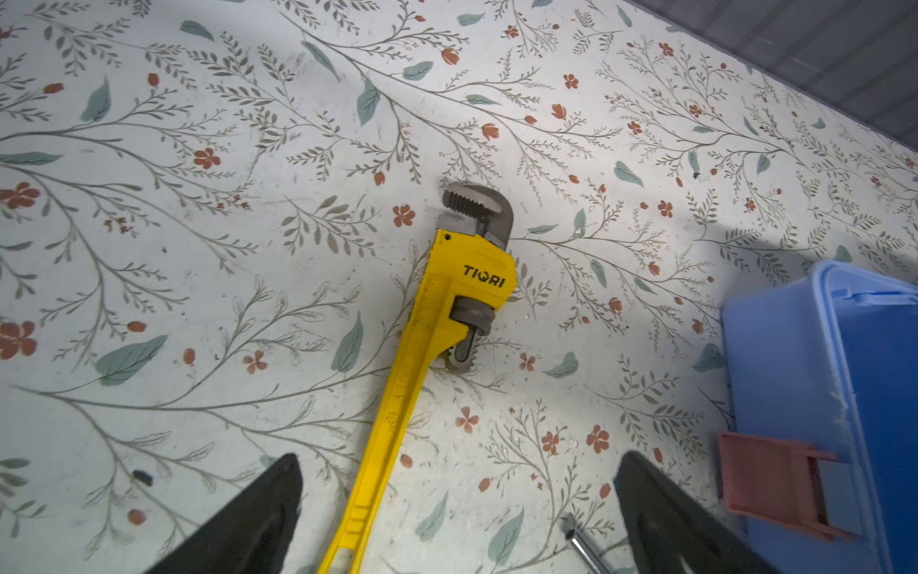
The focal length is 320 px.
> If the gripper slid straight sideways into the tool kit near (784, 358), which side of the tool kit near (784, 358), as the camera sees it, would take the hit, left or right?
Left
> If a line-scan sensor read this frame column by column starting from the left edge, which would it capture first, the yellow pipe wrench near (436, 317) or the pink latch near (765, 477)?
The yellow pipe wrench
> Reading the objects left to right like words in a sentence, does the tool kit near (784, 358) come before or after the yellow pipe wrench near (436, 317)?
After
